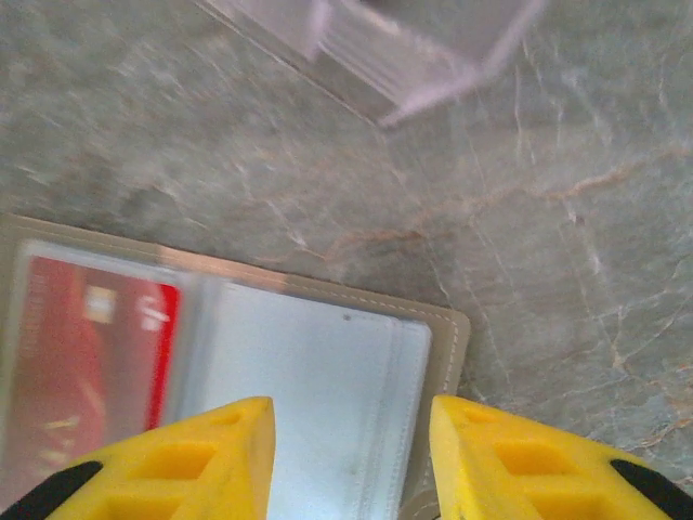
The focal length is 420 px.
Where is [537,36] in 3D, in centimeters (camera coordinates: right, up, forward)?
(5.6, 6.6, 12.6)

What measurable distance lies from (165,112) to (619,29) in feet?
0.471

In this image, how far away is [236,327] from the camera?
0.131 metres

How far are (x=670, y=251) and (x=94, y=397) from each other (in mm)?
184

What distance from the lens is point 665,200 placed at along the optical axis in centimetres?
12.2

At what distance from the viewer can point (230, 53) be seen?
0.454 feet

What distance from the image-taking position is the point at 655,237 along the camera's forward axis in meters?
0.123

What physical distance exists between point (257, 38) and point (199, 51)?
0.066 ft

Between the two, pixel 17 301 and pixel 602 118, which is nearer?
pixel 602 118

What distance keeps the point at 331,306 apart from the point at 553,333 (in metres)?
0.067

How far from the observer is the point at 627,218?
123 mm

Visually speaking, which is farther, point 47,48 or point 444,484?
point 47,48

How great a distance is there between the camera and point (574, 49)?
0.408ft

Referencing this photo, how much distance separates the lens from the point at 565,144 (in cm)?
12.5

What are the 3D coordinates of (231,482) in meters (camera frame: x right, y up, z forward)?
(-0.018, -0.034, 0.064)

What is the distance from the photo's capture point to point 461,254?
13.0cm

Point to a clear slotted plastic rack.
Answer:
[379,43]

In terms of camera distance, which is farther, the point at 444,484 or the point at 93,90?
the point at 93,90
